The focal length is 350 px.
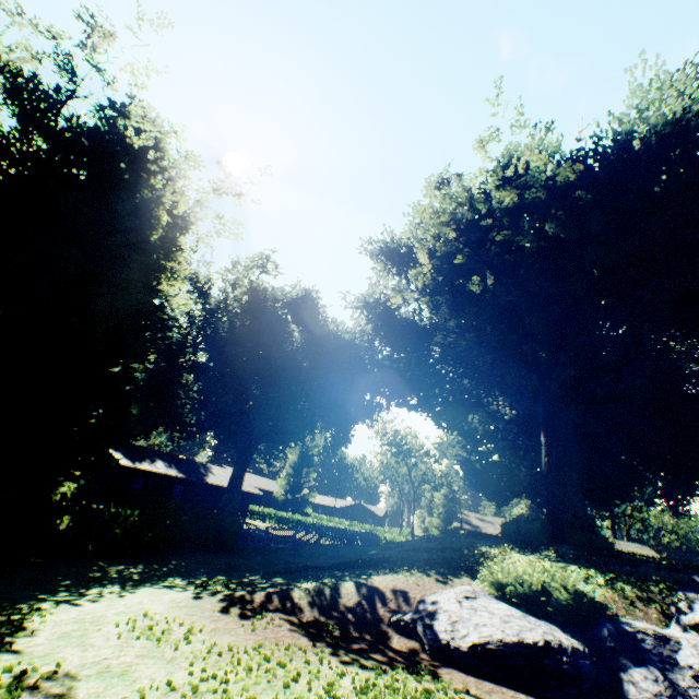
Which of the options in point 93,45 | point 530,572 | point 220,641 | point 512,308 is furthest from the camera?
point 512,308

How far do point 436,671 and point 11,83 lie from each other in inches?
860

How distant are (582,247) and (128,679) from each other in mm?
24569

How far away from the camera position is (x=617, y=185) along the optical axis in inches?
797

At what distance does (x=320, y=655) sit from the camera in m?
6.61

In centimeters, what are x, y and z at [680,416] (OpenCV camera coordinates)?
(2820, 571, 2973)

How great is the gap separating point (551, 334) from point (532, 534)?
12.2 meters

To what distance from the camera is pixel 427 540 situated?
20328mm

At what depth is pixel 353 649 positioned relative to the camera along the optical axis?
7.43m

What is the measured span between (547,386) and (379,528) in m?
58.0

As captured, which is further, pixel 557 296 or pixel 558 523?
pixel 557 296

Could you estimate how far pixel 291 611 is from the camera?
8930mm

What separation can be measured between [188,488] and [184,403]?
1204 cm

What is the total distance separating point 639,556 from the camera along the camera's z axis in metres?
15.3

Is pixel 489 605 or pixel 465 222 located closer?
pixel 489 605

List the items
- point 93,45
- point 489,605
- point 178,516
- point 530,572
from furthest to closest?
point 178,516 > point 93,45 > point 530,572 > point 489,605

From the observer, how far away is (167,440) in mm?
60250

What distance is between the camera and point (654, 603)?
9484mm

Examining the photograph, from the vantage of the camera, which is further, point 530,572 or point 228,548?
point 228,548

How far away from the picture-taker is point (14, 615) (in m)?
6.55

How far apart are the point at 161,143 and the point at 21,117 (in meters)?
10.8

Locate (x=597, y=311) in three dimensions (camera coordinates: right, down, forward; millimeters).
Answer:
(17162, -2603, 24141)

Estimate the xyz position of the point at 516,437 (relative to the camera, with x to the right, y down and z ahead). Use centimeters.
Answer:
(1814, 958, 3806)
